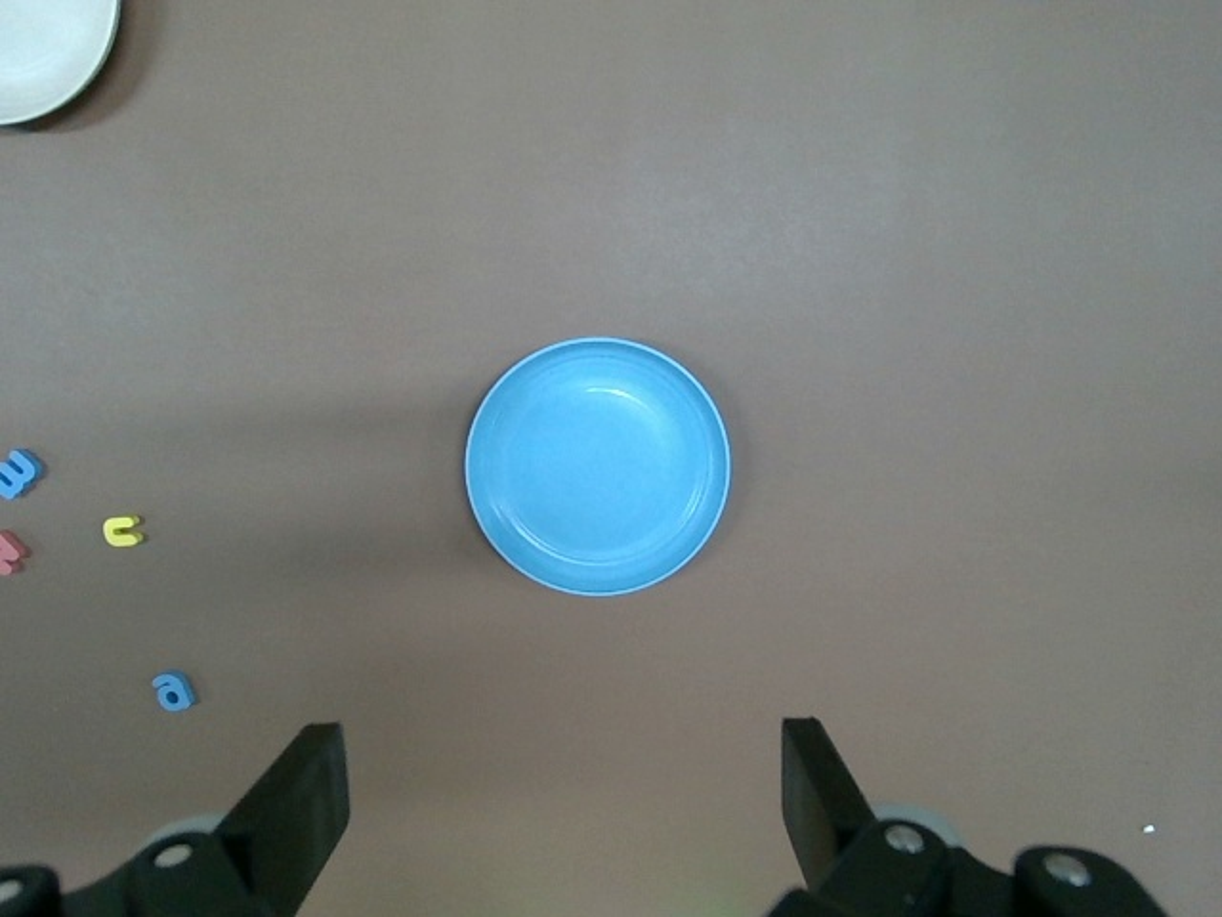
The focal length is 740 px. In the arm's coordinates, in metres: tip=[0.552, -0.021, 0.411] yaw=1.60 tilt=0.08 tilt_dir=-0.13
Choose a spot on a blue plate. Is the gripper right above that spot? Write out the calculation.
Blue plate: pixel (600, 444)
Spot straight below the gripper: (602, 435)
Error right in the image ≈ -0.001 m
Error up in the image ≈ -0.006 m
Image right, in the arm's axes = (cos(yaw), sin(yaw)) = (cos(1.60), sin(1.60)) = (-0.029, 1.000)
Image up, in the arm's axes = (-sin(yaw), cos(yaw)) = (-1.000, -0.029)
Move = error right × image right + error up × image up = -0.001 × (-0.029, 1.000) + (-0.006) × (-1.000, -0.029) = (0.006, -0.001) m
Target = tip + move = (0.552, -0.021) + (0.006, -0.001) = (0.558, -0.022) m
Length of the move = √(0.006² + (-0.001)²) = 0.006 m
Lined up (within 0.02 m)? 0.006 < 0.02, so yes
